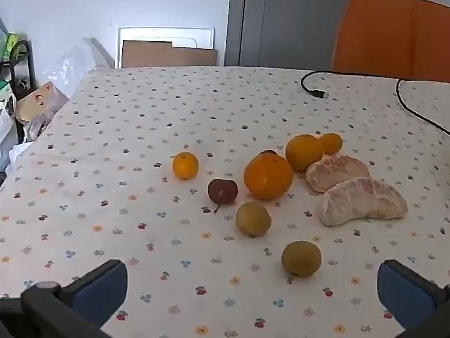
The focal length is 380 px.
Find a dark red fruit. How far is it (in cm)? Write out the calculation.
Pixel: (223, 192)
Edge pixels: (207, 192), (238, 192)
Size in pixels = 238 - 207 = 31 px
Real size ≈ 2.7 cm
Depth = focal length · real size / size in pixels = 380 · 2.7 / 31 = 33.1 cm
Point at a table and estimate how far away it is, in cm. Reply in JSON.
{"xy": [136, 118], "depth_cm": 45.4}
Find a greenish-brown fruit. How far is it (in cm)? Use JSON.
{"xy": [300, 258], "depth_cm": 26.4}
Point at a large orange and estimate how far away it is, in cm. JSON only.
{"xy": [269, 176], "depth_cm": 32.8}
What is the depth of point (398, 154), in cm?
43.8
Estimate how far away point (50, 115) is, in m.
1.565
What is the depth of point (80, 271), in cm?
25.0
